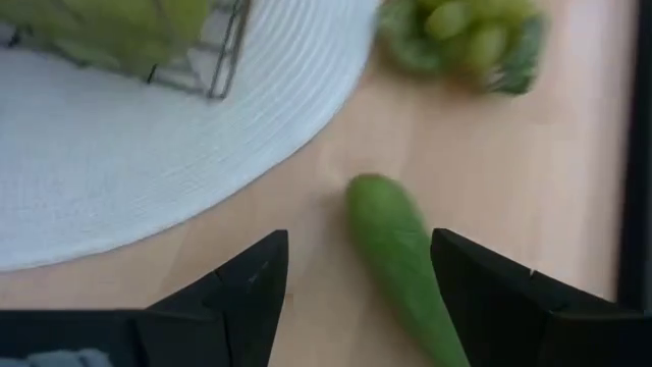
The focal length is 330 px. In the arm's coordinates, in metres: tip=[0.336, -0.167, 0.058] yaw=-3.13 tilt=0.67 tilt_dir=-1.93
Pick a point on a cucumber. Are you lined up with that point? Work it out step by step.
Cucumber: pixel (385, 222)
Where the gripper would land, going straight down: (314, 252)
Gap right in the picture ≈ 0.022 m
Gap up in the picture ≈ 0.011 m
Picture right, in the arm's axes = (cos(yaw), sin(yaw)) = (cos(-3.13), sin(-3.13)) = (-1.000, -0.012)
Picture up, in the arm's axes = (-sin(yaw), cos(yaw)) = (0.012, -1.000)
Move = gap right × picture right + gap up × picture up = 0.022 × (-1.000, -0.012) + 0.011 × (0.012, -1.000) = (-0.022, -0.011) m
Goal = tip + move = (0.336, -0.167) + (-0.022, -0.011) = (0.314, -0.178) m
Length of the move = √((-0.022)² + (-0.011)²) = 0.025 m
Lined up (within 0.02 m)? 0.025 ≥ 0.02, so no
